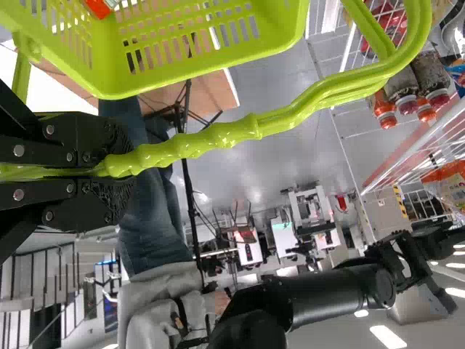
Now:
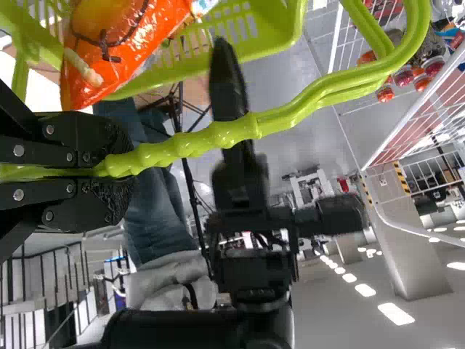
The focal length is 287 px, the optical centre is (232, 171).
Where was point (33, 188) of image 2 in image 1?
on the gripper
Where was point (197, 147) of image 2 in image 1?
moved
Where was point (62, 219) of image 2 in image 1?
on the gripper
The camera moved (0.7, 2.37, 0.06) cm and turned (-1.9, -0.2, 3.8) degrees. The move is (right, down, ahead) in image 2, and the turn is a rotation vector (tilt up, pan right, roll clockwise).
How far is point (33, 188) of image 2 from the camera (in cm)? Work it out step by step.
Match in image 1: it moves with the camera, so can't triangulate
Estimated depth ≈ 11.8 cm
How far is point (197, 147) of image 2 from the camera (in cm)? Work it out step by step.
Match in image 1: it moved, so can't triangulate
Estimated depth ≈ 16.4 cm
